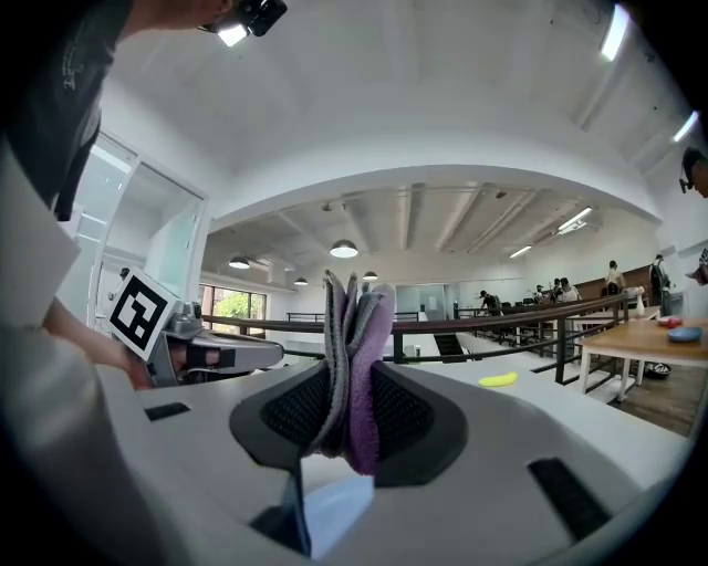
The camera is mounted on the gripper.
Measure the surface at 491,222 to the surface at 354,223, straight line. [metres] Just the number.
4.23
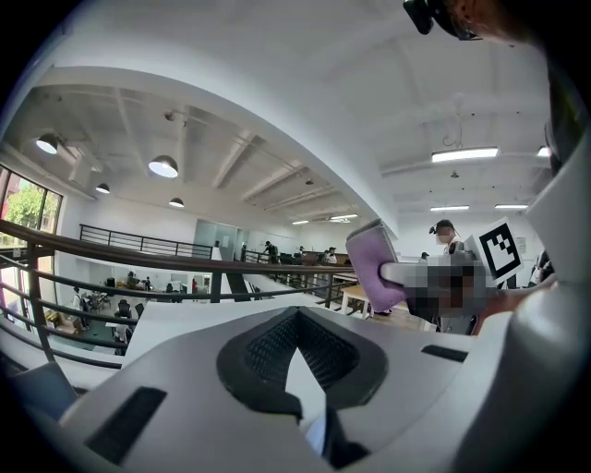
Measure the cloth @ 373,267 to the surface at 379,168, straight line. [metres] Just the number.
4.20
